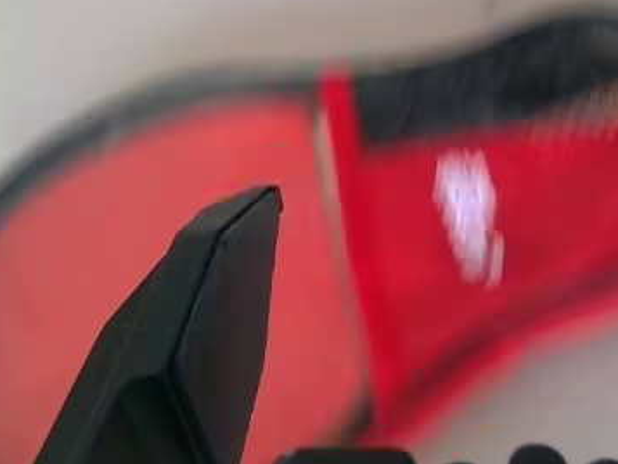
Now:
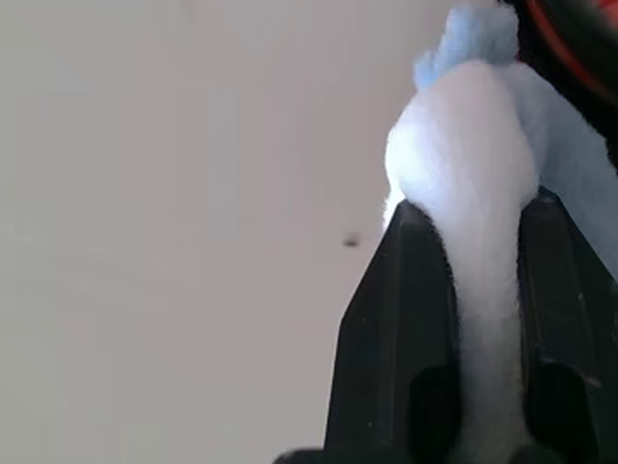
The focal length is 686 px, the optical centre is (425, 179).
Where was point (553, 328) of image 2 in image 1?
on the gripper
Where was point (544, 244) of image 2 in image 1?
on the gripper
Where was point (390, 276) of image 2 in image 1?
on the gripper
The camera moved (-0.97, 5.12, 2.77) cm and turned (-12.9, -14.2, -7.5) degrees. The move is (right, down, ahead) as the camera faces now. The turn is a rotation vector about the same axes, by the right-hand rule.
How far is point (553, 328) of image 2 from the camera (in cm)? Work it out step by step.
Same point in image 1: it moves with the camera, so can't triangulate
Depth ≈ 8.7 cm
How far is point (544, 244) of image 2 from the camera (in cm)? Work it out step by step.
Same point in image 1: it moves with the camera, so can't triangulate
Depth ≈ 10.3 cm
